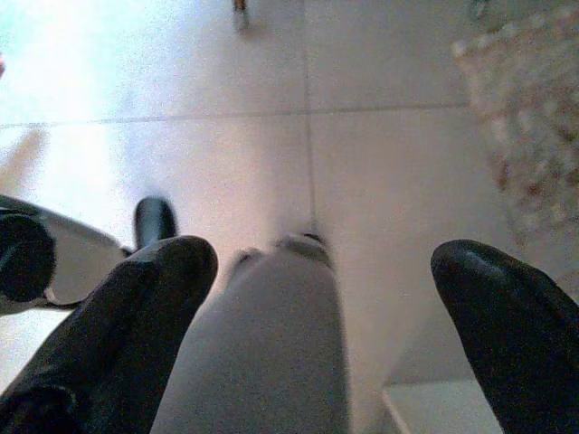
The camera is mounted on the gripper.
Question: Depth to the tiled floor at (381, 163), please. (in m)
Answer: Approximately 0.63 m.

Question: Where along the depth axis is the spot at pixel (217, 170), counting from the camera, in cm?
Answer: Approximately 61 cm.

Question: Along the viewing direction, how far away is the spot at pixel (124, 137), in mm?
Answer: Approximately 605 mm.

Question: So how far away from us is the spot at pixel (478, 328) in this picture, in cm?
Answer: Approximately 8 cm.

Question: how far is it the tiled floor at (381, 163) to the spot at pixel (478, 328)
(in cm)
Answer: Approximately 56 cm.

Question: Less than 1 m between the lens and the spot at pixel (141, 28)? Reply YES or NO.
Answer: YES.

